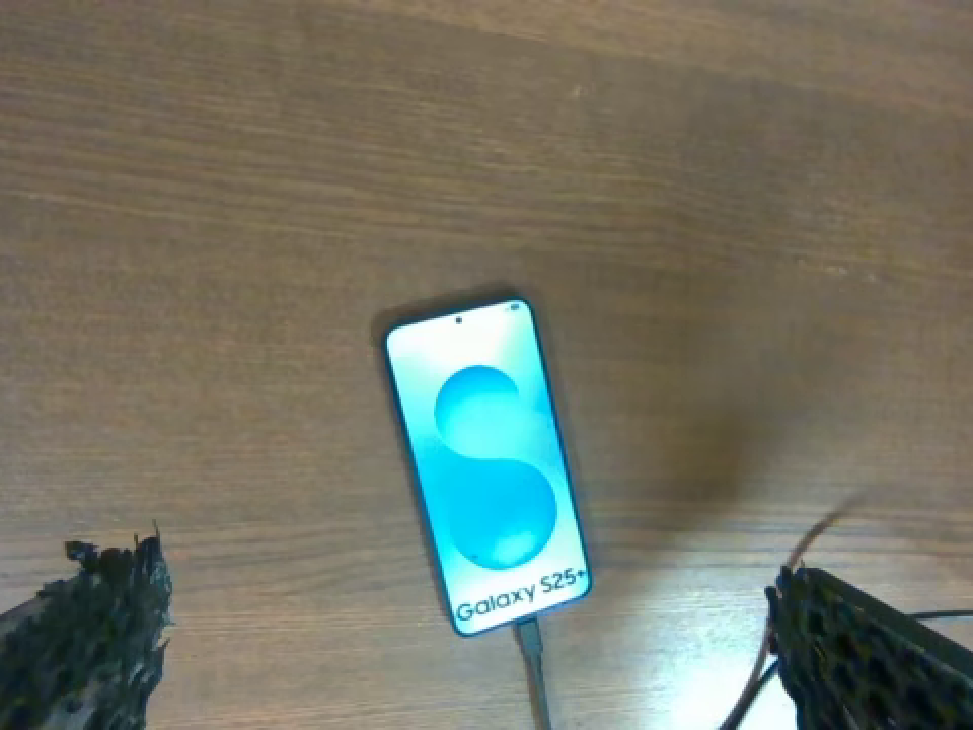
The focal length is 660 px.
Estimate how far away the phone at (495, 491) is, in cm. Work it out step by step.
Real size ~ 15.7 cm
Opposite edges: (454, 311), (524, 617)
Size in pixels = sqrt((524 - 454)**2 + (617 - 311)**2) = 314 px
Depth = focal length * real size / size in pixels = 660 * 15.7 / 314 = 33.0 cm
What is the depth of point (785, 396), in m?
0.376
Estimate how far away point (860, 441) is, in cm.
39.1
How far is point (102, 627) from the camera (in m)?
0.083
